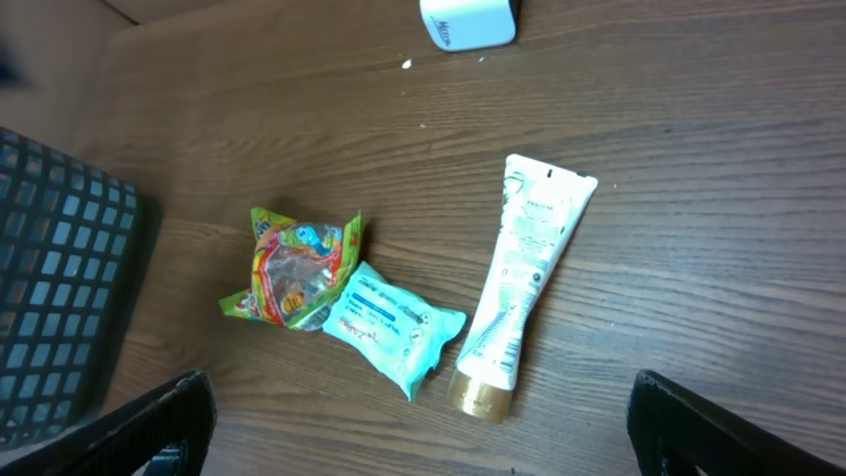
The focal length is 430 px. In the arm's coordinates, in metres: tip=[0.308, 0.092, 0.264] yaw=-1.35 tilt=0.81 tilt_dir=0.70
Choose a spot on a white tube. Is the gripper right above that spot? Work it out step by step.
White tube: at (547, 192)
Where the gripper would land: (571, 367)
Offset right in the picture ≈ -0.006 m
Offset up in the picture ≈ 0.139 m
Picture right, in the arm's axes = (cos(yaw), sin(yaw)) = (cos(-1.35), sin(-1.35)) = (0.219, -0.976)
Picture up, in the arm's axes = (-sin(yaw), cos(yaw)) = (0.976, 0.219)
Move = offset right × picture right + offset up × picture up = -0.006 × (0.219, -0.976) + 0.139 × (0.976, 0.219) = (0.134, 0.036) m
Goal = tip + move = (0.308, 0.092) + (0.134, 0.036) = (0.442, 0.128) m
Length of the move = √(0.134² + 0.036²) = 0.139 m
Lined up (within 0.02 m)? 0.139 ≥ 0.02, so no
